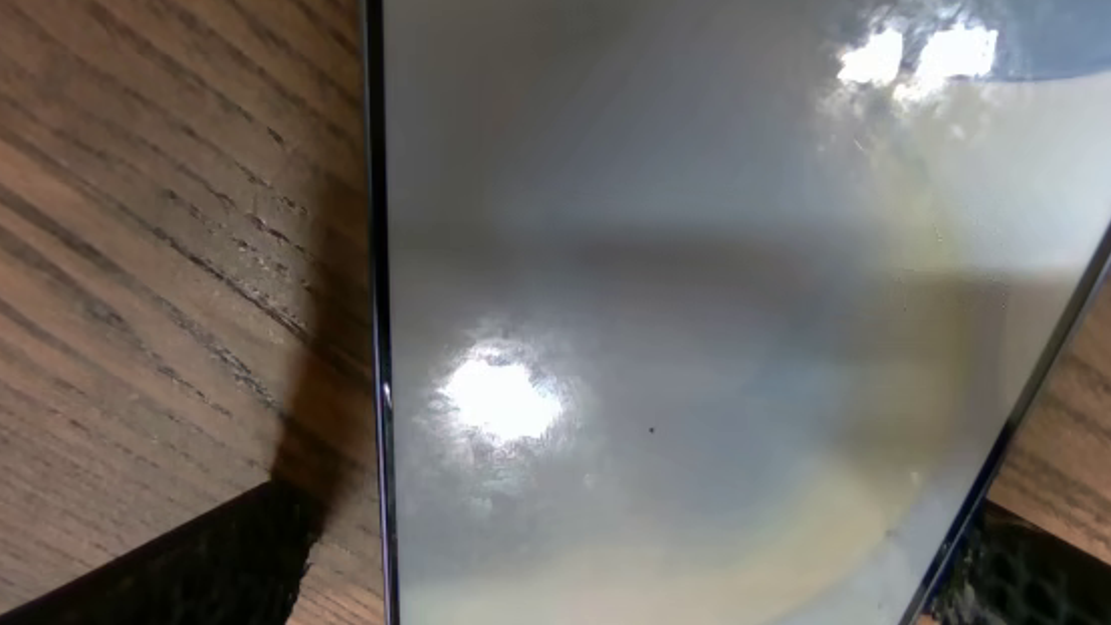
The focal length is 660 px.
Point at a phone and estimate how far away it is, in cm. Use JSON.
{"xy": [766, 153], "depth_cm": 7.1}
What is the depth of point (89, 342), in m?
0.08
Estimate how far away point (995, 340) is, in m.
0.08
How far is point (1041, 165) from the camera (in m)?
0.07
